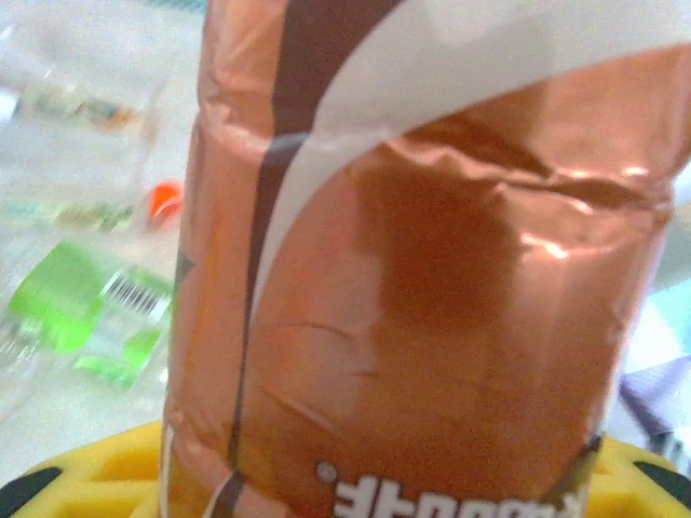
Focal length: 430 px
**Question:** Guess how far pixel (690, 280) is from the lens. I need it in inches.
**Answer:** 21.0 in.

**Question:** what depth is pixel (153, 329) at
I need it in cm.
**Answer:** 23.3 cm.

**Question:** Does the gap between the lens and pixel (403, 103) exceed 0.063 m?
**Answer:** Nope.

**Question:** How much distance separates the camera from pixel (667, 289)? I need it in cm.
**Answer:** 55.5 cm.

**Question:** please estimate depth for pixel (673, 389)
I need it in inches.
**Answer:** 22.6 in.

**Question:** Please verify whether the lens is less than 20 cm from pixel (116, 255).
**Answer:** Nope.

